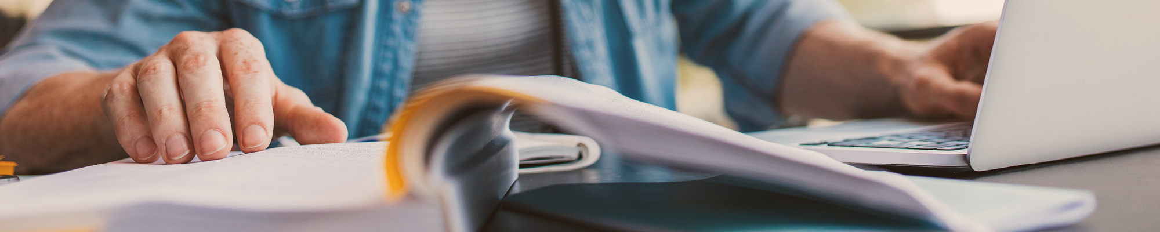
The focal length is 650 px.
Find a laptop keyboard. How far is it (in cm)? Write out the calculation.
Location: (910, 140)
Opposite edges: (798, 144), (970, 137)
Size in pixels = sqrt((970 - 798)^2 + (144 - 137)^2) = 172 px
Actual size ≈ 10.5 cm
Distance from the camera = focal length * actual size / size in pixels = 650 * 10.5 / 172 = 39.7 cm
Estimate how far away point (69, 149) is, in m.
0.50
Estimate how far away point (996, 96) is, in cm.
31.3
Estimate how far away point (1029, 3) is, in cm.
30.6
